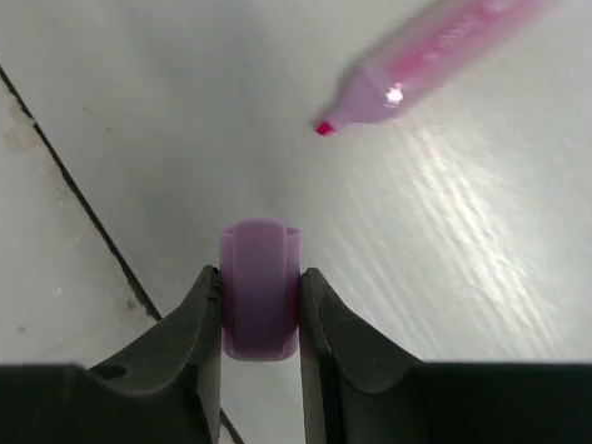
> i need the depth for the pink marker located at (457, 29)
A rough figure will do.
17cm
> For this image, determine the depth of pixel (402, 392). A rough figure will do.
4cm
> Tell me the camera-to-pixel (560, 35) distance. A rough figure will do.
17cm
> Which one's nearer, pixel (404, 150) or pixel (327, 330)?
Pixel (327, 330)
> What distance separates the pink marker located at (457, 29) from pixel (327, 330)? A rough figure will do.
13cm
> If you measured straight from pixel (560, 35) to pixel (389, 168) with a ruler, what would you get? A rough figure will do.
7cm
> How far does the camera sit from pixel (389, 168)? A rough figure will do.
19cm
